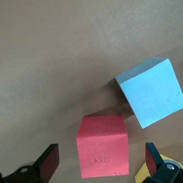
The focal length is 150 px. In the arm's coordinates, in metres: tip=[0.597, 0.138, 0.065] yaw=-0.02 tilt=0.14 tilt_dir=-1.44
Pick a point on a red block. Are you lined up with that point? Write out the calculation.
Red block: at (102, 150)
Spot straight below the gripper: (102, 139)
Error right in the picture ≈ -0.001 m
Error up in the picture ≈ -0.015 m
Picture right, in the arm's axes = (cos(yaw), sin(yaw)) = (cos(-0.02), sin(-0.02)) = (1.000, -0.020)
Picture up, in the arm's axes = (-sin(yaw), cos(yaw)) = (0.020, 1.000)
Move = error right * picture right + error up * picture up = -0.001 * (1.000, -0.020) + (-0.015) * (0.020, 1.000) = (-0.001, -0.015) m
Goal = tip + move = (0.597, 0.138) + (-0.001, -0.015) = (0.596, 0.123) m
Distance to move = sqrt((-0.001)^2 + (-0.015)^2) = 0.015 m
Lined up (within 0.02 m)? 0.015 < 0.02, so yes
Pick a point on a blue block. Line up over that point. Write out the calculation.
Blue block: at (153, 97)
Spot straight below the gripper: (102, 139)
Error right in the picture ≈ 0.058 m
Error up in the picture ≈ 0.050 m
Picture right, in the arm's axes = (cos(yaw), sin(yaw)) = (cos(-0.02), sin(-0.02)) = (1.000, -0.020)
Picture up, in the arm's axes = (-sin(yaw), cos(yaw)) = (0.020, 1.000)
Move = error right * picture right + error up * picture up = 0.058 * (1.000, -0.020) + 0.050 * (0.020, 1.000) = (0.059, 0.049) m
Goal = tip + move = (0.597, 0.138) + (0.059, 0.049) = (0.656, 0.187) m
Distance to move = sqrt(0.059^2 + 0.049^2) = 0.077 m
Lined up before moving (within 0.02 m)? 0.077 >= 0.02, so no
